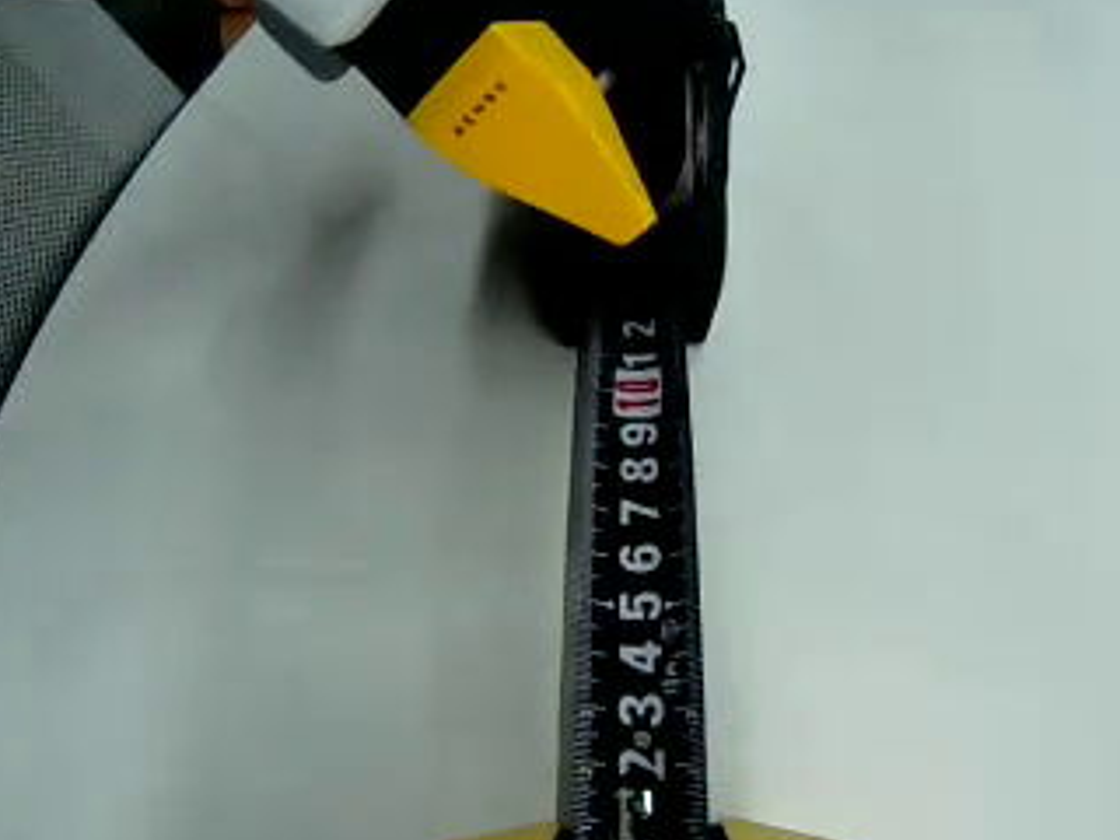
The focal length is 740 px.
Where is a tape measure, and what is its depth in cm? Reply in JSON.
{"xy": [635, 719], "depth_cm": 11.7}
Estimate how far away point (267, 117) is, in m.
0.267
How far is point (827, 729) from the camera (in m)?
0.134
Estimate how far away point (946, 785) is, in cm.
12.6
